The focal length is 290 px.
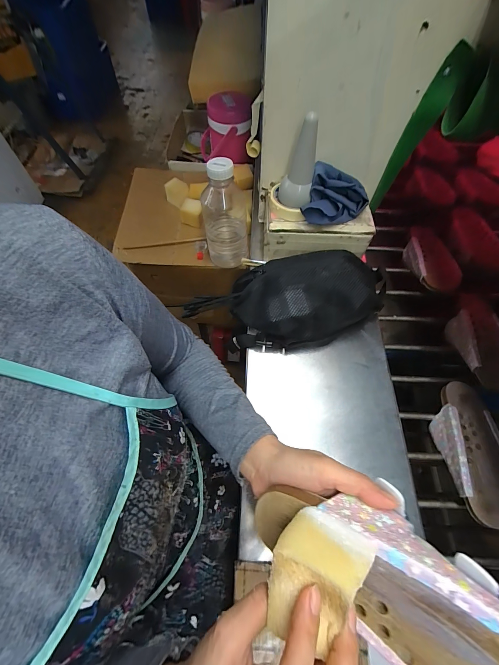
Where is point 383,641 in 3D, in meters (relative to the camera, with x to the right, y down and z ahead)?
(0.091, 0.211, 0.196)

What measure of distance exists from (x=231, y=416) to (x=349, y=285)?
0.941 feet

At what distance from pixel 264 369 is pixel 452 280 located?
0.411m

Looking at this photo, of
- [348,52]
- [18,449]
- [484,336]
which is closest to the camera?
[18,449]

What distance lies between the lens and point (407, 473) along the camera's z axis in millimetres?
395

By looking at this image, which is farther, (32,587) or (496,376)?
(496,376)

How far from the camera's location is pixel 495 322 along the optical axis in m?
0.545

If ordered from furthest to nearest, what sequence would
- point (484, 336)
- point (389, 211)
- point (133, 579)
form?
point (389, 211)
point (484, 336)
point (133, 579)

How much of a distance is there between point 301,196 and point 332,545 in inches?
19.14

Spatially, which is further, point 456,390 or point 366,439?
point 456,390

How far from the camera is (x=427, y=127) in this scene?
47.7 cm

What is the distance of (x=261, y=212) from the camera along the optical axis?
621 mm

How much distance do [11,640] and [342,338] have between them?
477 mm

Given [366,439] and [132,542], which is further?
[366,439]

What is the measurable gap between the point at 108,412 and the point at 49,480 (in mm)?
52

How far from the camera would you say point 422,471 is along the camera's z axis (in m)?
0.689

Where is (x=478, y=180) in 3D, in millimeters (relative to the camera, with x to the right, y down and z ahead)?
(642, -425, 802)

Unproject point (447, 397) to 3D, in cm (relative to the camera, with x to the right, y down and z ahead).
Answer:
(32.3, 10.6, 46.7)

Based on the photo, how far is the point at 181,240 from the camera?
71.0 centimetres

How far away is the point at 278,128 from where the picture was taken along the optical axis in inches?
24.33

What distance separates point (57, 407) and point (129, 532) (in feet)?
0.354

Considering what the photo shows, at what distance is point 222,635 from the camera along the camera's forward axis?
0.598 ft

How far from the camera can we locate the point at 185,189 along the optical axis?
2.422 feet
